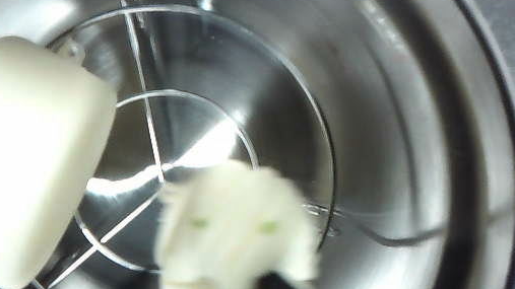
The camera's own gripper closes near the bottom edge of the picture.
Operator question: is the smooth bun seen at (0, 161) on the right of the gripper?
no
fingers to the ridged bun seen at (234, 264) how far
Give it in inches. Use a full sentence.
The gap between the jaw tips and the ridged bun seen at (234, 264) is about 0.7 in.
